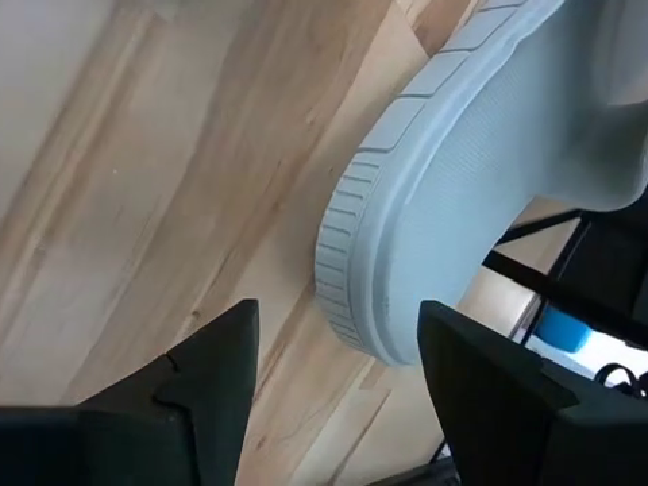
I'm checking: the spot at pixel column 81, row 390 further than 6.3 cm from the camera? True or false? true
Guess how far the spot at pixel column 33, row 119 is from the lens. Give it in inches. about 3.1 in
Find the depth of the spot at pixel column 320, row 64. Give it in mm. about 121 mm
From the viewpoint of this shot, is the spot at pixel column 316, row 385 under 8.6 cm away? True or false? false
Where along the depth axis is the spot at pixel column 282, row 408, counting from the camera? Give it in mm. about 187 mm
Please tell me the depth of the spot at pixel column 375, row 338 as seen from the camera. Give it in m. about 0.134 m
